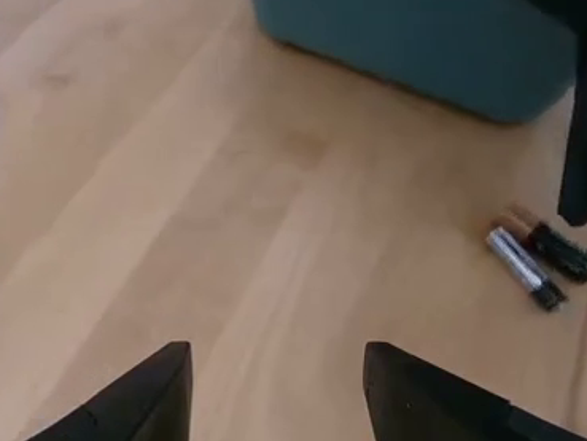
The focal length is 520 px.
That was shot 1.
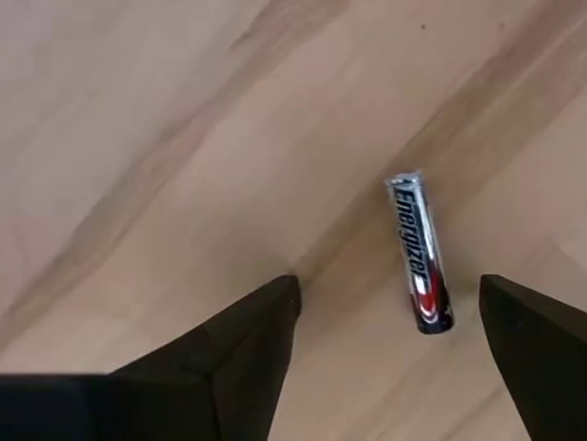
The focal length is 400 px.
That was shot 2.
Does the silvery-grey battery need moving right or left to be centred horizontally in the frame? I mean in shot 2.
left
